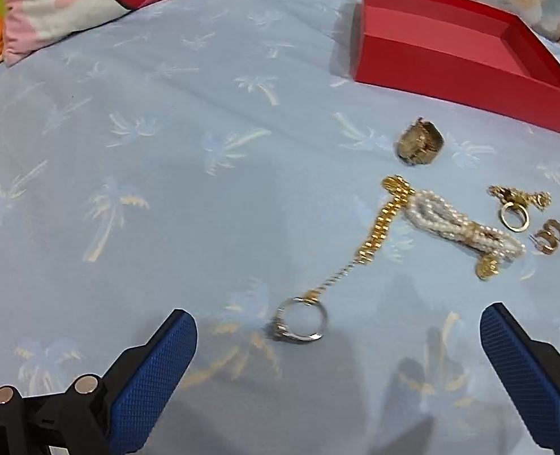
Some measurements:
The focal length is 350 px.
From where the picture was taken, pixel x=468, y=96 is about 27 centimetres away.
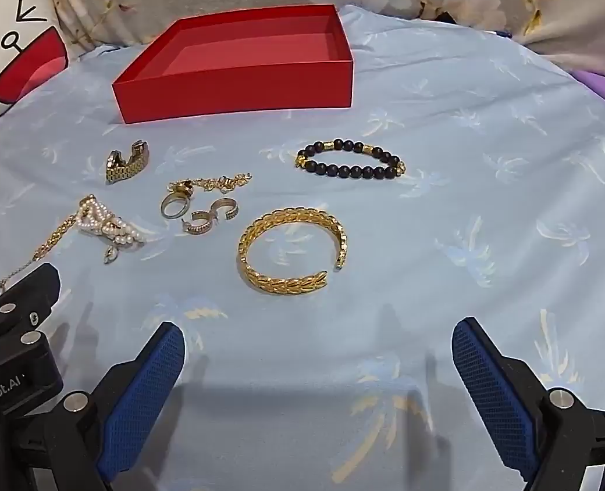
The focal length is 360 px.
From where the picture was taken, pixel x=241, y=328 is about 16 centimetres away.
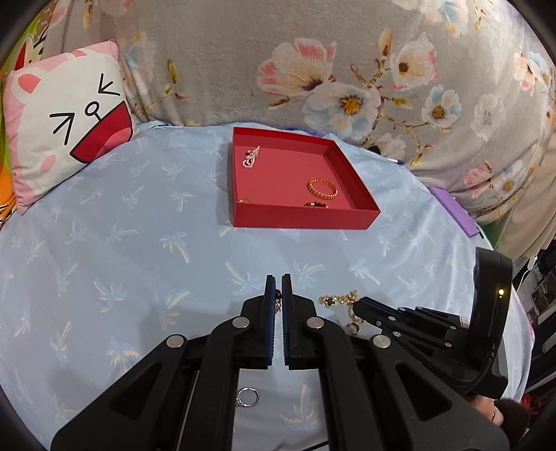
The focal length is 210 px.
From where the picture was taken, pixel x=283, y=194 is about 38 centimetres away.
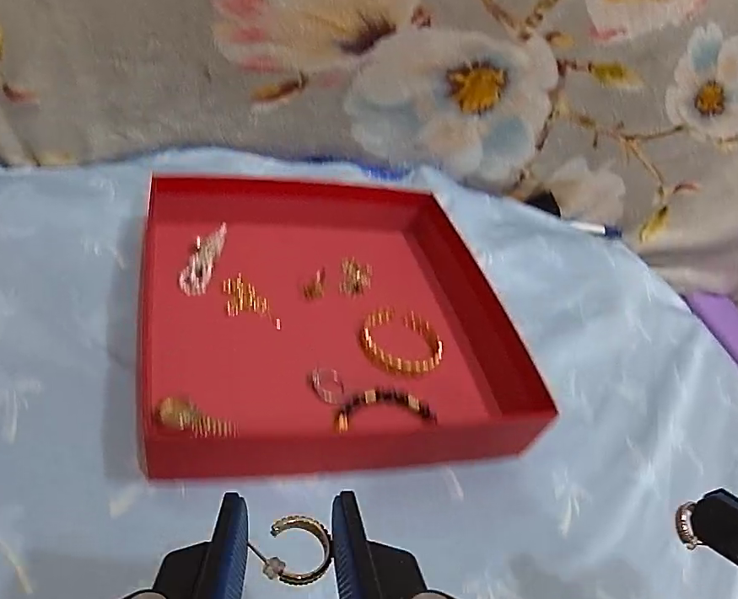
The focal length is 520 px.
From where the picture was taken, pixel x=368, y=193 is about 44 centimetres away.
